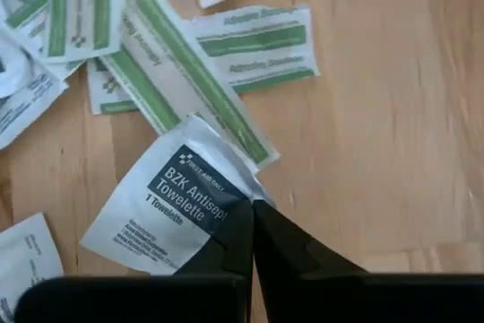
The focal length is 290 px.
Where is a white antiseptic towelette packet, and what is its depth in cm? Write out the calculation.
Pixel: (189, 179)
Endpoints: (102, 255), (234, 152)
Size in the image = sqrt((234 - 102)**2 + (255 - 152)**2) = 167 px
Actual size ~ 5.5 cm
Depth = focal length * actual size / size in the image = 290 * 5.5 / 167 = 9.6 cm
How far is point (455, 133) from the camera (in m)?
0.097
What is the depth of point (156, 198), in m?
0.095
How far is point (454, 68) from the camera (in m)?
0.096
